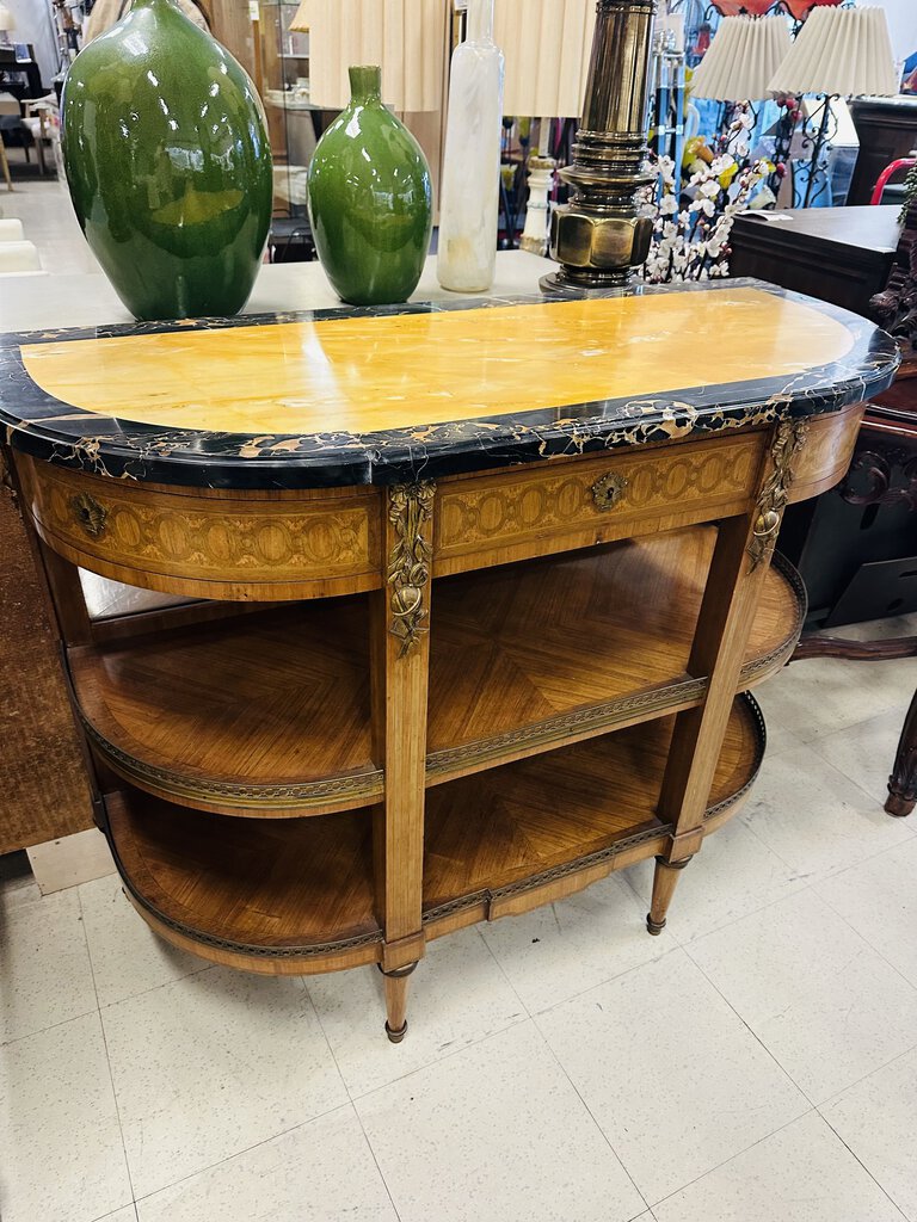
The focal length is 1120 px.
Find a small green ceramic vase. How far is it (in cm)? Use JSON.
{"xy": [370, 199], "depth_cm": 195.2}
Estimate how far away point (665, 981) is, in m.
2.293
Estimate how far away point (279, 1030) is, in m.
2.149
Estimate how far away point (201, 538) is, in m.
1.498
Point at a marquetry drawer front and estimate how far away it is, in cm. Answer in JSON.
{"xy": [208, 535], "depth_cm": 149.5}
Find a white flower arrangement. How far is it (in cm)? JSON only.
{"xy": [701, 216], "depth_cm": 297.3}
